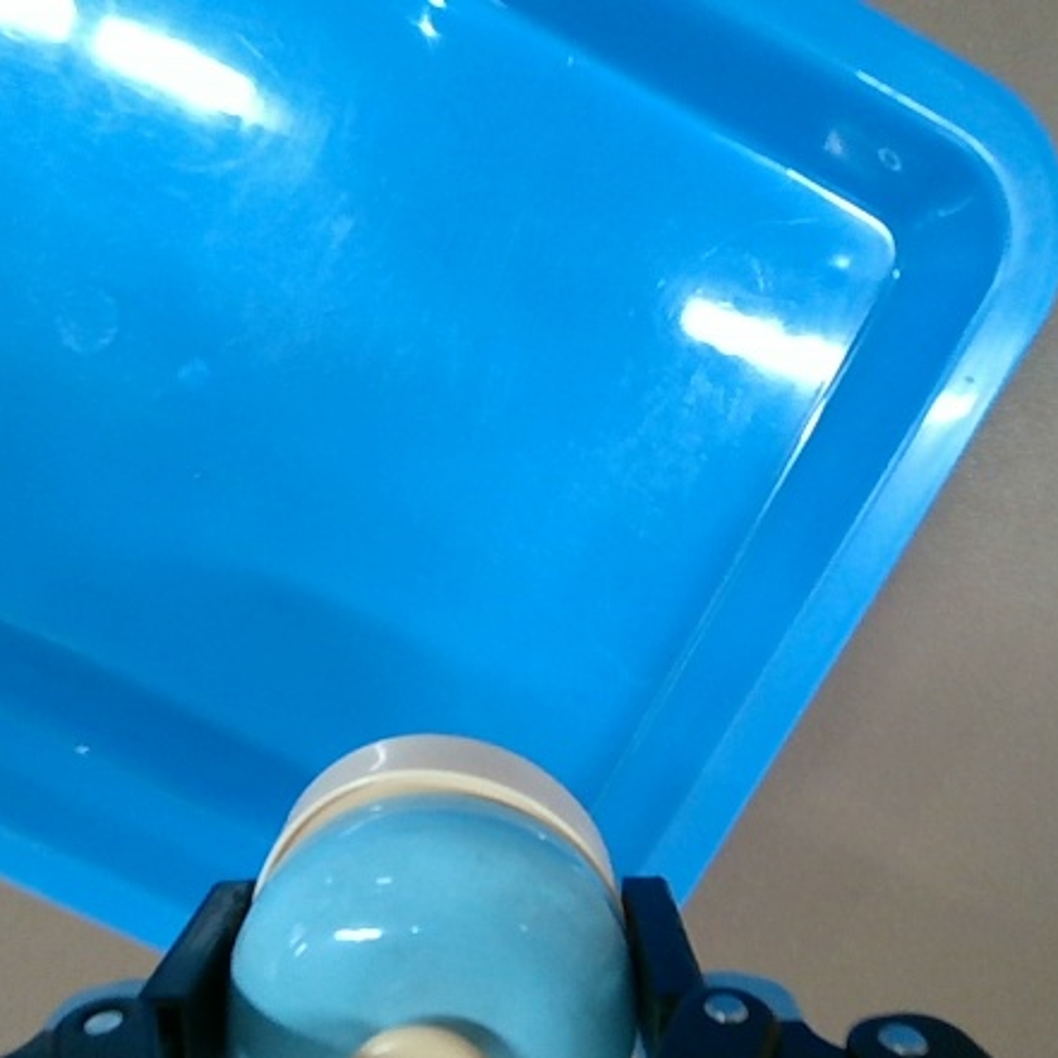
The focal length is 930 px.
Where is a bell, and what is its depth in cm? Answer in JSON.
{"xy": [437, 948], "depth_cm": 11.3}
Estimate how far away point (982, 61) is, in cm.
21.3
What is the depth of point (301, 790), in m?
0.256
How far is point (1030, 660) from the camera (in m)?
0.242
